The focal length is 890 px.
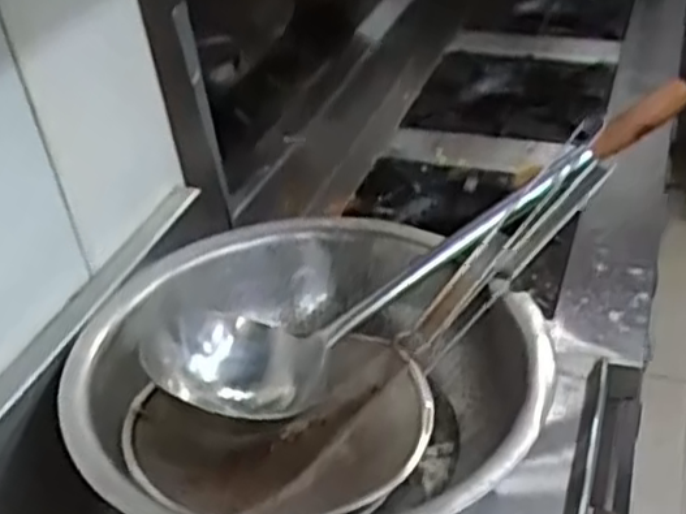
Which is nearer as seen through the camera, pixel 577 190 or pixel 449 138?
pixel 577 190

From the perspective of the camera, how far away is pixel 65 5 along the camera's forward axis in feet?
2.34

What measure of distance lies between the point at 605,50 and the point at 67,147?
1.05 metres

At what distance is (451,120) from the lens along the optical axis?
4.416 ft

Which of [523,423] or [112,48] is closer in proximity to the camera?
[523,423]

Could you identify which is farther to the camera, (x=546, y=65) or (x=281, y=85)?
(x=546, y=65)

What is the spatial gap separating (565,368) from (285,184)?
51.4 centimetres

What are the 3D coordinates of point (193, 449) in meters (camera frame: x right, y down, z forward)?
(-0.115, 0.149, 0.696)

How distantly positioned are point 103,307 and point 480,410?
12.49 inches

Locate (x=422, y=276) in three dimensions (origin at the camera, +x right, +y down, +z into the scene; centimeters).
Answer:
(6.8, 1.7, 75.8)

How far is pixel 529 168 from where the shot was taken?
1.30 metres

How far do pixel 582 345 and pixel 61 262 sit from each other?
1.740ft

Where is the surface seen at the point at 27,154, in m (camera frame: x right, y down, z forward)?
(-0.231, -0.076, 0.676)

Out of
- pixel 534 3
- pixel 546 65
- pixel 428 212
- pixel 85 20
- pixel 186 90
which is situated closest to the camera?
pixel 85 20

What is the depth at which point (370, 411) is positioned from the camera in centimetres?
69.6

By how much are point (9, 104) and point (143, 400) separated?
23.6 centimetres

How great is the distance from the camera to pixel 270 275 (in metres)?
0.81

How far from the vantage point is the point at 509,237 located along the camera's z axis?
760 mm

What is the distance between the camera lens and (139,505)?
1.842 feet

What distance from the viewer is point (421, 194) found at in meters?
1.23

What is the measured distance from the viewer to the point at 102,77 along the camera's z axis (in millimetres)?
760

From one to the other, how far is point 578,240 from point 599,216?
0.134ft

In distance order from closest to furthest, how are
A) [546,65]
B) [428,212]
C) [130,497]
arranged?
[130,497]
[428,212]
[546,65]
